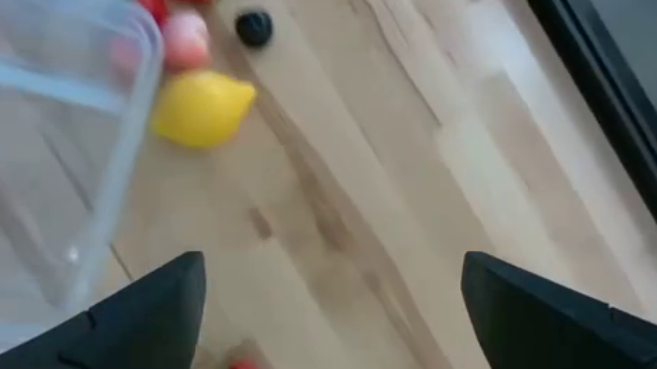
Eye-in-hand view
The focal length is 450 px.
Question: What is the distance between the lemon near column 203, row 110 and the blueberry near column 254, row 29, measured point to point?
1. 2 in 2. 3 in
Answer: 2.

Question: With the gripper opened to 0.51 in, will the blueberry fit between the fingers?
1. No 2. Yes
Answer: 1.

